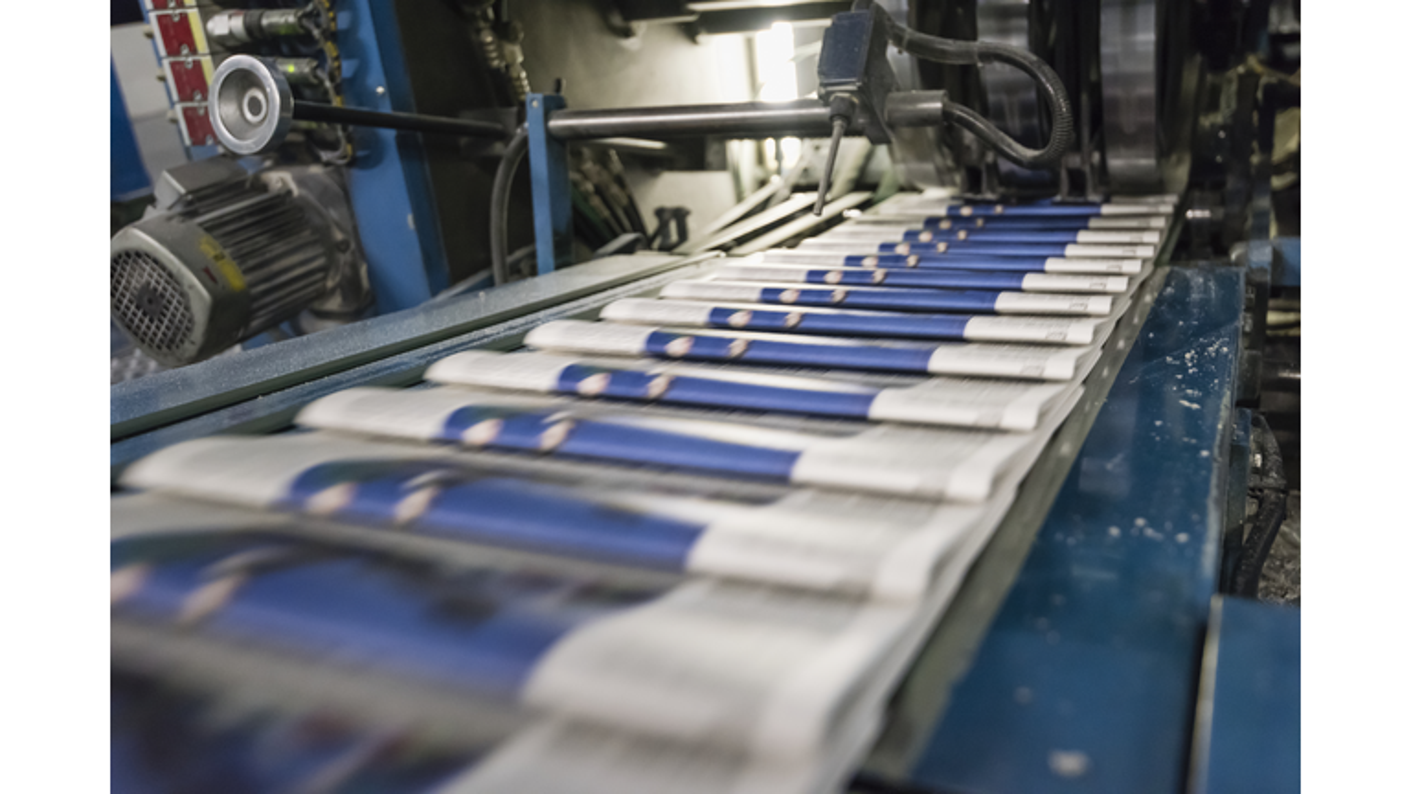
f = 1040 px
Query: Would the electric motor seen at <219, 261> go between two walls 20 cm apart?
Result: yes
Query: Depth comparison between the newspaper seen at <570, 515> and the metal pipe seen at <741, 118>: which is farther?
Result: metal pipe
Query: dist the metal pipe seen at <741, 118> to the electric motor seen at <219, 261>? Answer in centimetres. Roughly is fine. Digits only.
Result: 50
